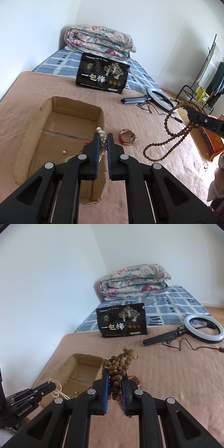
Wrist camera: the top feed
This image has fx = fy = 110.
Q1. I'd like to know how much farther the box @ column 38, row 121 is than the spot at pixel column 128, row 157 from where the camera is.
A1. about 0.147 m

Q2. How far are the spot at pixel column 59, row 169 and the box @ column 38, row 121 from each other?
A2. about 0.222 m

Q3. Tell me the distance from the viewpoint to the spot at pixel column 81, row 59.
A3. about 0.405 m

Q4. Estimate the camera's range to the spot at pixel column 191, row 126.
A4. about 0.146 m

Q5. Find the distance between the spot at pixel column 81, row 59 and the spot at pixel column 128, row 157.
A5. about 0.438 m

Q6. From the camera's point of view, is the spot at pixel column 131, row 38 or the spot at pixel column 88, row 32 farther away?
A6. the spot at pixel column 131, row 38

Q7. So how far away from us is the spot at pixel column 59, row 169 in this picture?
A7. about 0.064 m

